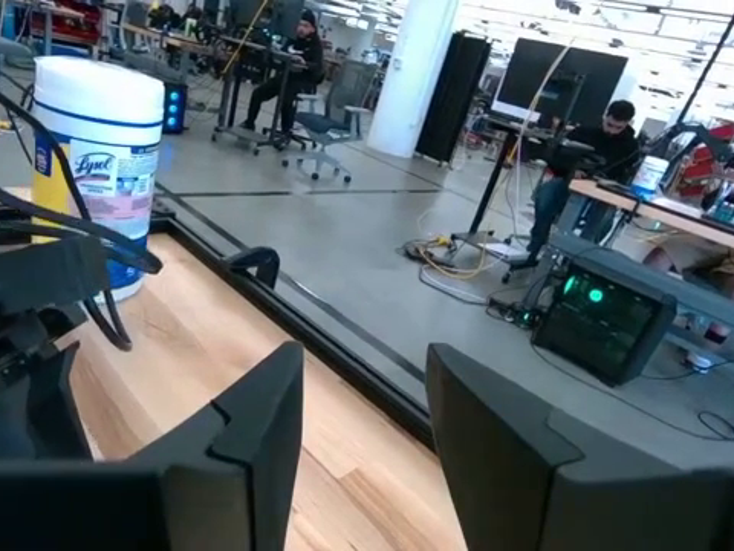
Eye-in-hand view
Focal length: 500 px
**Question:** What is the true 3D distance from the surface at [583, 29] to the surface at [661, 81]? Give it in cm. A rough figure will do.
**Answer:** About 89 cm.

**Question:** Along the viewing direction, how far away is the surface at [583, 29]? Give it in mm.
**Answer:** About 5016 mm.

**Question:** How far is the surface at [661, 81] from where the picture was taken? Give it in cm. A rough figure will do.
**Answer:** About 474 cm.

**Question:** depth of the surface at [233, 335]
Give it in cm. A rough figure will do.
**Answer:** About 49 cm.

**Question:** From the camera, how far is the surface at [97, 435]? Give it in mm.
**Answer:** About 330 mm.

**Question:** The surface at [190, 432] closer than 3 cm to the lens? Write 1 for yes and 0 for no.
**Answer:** 0

